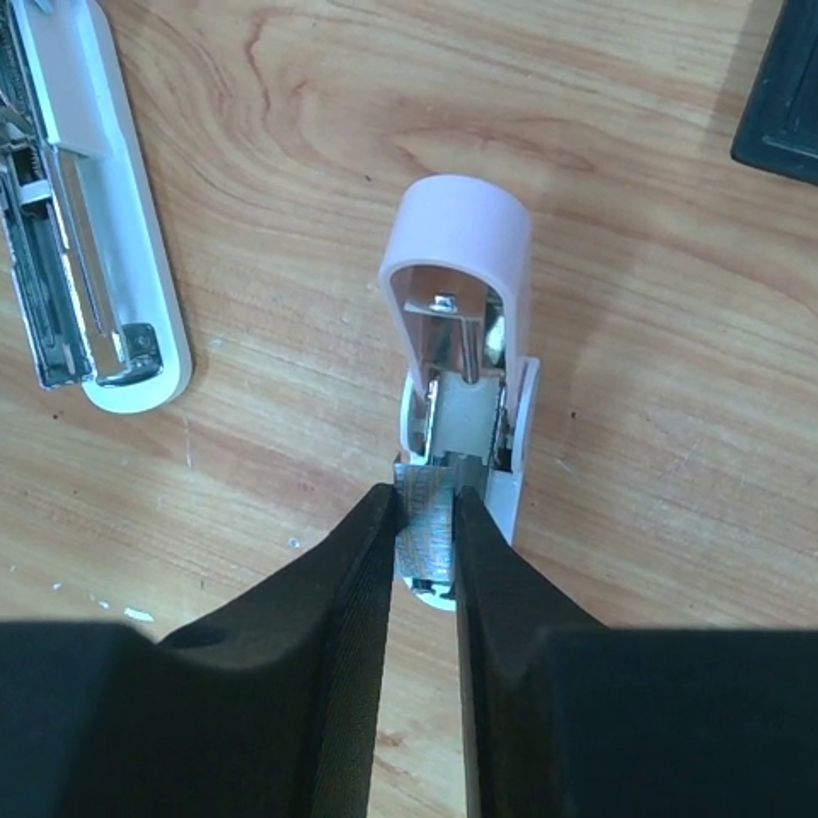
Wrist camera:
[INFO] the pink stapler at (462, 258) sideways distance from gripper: 0.7 cm right
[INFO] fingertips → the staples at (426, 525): 0.5 cm
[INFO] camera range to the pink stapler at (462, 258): 10.5 cm
